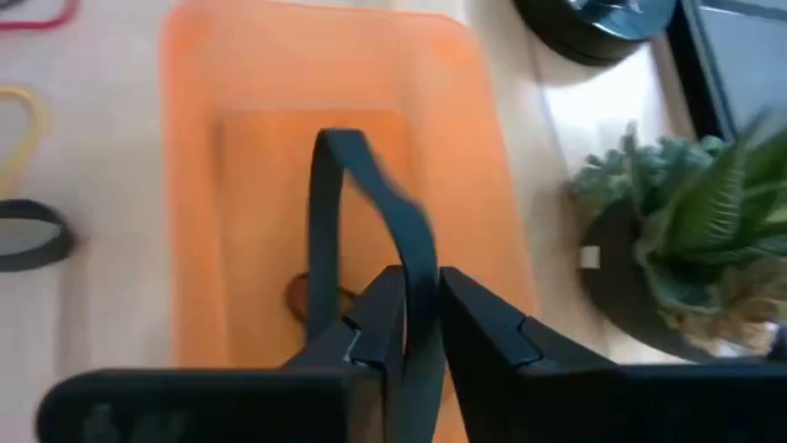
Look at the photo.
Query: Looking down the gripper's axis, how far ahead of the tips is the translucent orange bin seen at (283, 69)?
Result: Around 13.5 centimeters forward.
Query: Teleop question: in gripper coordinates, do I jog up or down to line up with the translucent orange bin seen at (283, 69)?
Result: The gripper should go up.
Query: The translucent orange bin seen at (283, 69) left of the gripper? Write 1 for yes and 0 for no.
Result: 1
